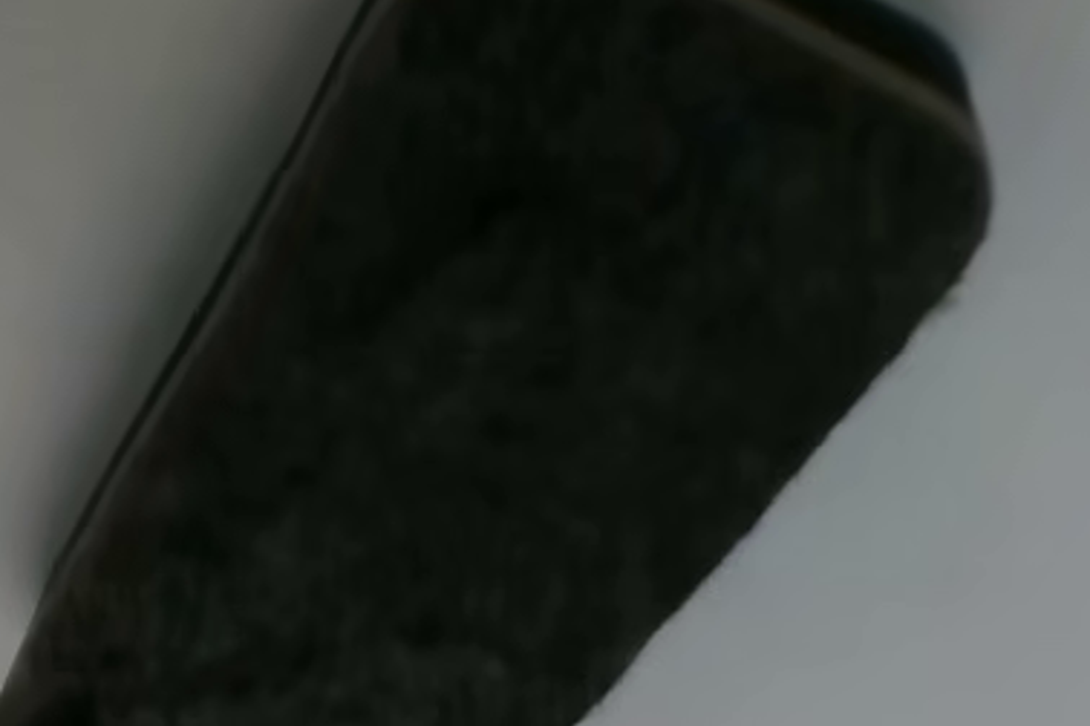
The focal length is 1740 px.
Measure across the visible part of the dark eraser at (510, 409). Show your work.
Real span: about 5.3 cm
Edges: (232, 255), (738, 536)
Span in the image = sqrt((738 - 232)^2 + (536 - 255)^2) = 579 px
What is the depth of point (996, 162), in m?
0.157
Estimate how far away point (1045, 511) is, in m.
0.181
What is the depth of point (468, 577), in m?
0.168
